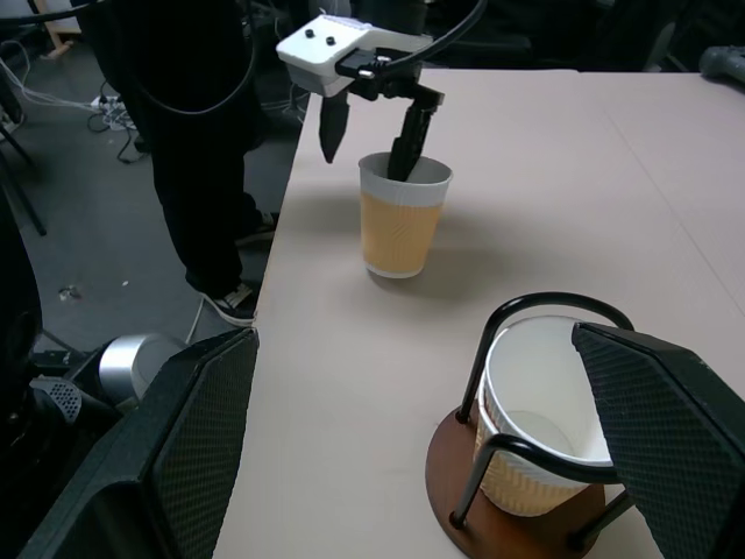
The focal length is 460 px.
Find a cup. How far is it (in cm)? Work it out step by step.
Location: (399, 210)
Edge pixels: (362, 215), (439, 215)
Size in pixels = 439 − 362 = 77 px
Physical size ≈ 6.0 cm
Distance from the camera = focal length × physical size ÷ size in pixels = 460 × 6.0 ÷ 77 = 35.8 cm
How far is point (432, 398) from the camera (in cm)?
32.1
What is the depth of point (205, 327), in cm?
135.2
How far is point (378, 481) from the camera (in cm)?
28.2
